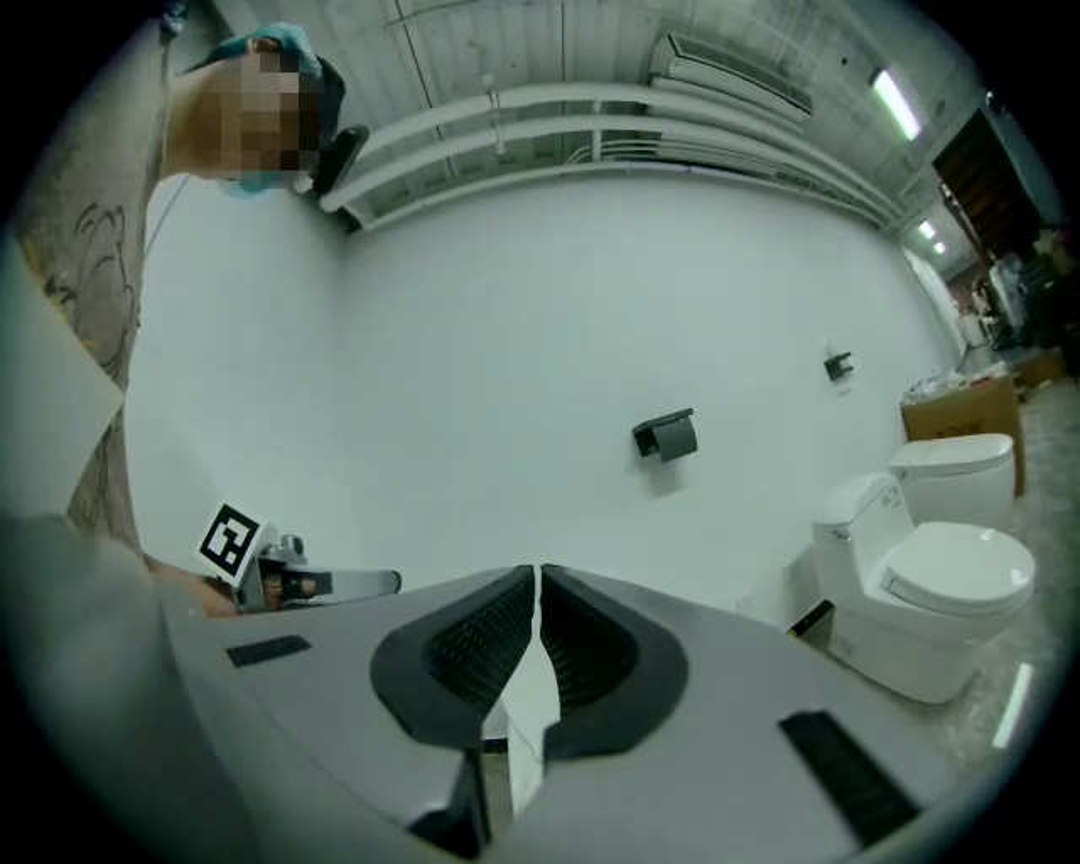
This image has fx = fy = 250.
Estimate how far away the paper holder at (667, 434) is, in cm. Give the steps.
Physical size ≈ 17.9 cm
Edge pixels: (637, 447), (694, 430)
Size in the image = √((694 − 637)² + (447 − 430)²) = 59 px
Depth = focal length × physical size ÷ size in the image = 250 × 17.9 ÷ 59 = 75.8 cm
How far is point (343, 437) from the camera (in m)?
0.870
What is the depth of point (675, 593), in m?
0.689
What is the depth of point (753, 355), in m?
0.821
